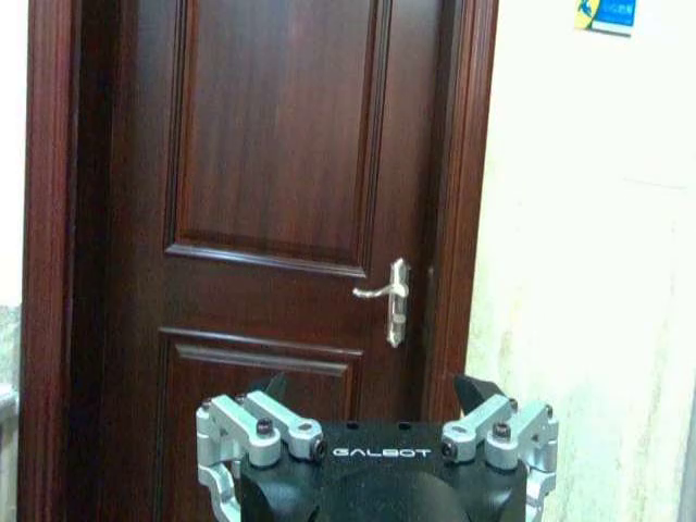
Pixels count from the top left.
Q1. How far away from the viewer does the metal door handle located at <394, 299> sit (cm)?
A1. About 75.3 cm.

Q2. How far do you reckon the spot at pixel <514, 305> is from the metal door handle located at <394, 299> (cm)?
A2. Estimated: 23.7 cm.

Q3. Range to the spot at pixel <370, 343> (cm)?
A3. 77.0 cm.

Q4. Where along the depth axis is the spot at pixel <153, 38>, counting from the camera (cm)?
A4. It's about 71.8 cm away.

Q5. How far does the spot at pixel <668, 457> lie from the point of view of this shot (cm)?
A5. I'd say 72.1 cm.

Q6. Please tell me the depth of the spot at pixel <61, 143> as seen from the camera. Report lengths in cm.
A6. Somewhere near 61.4 cm.

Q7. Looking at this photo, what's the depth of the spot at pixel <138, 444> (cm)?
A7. It's about 75.0 cm away.

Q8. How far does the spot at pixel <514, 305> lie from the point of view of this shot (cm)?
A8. It's roughly 69.2 cm from the lens.

